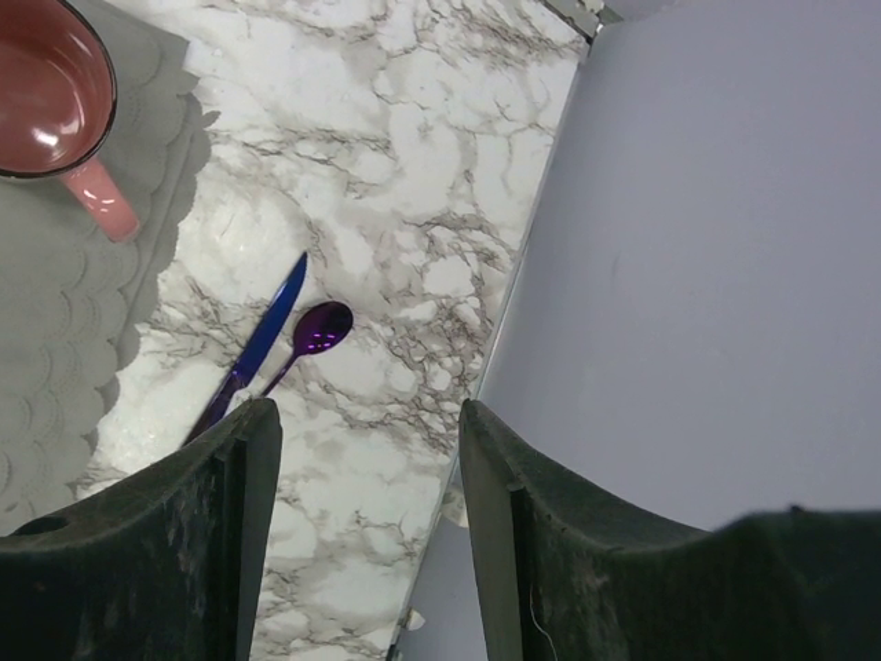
Prompt: If someone slid the purple spoon seen at (322,329) farther out on the gripper's same side, would it move right or left as seen by the camera?
Response: left

Prompt: Were the photo reflected across its horizontal midline, where would the knife seen at (270,327) end up, left or right?
Response: left

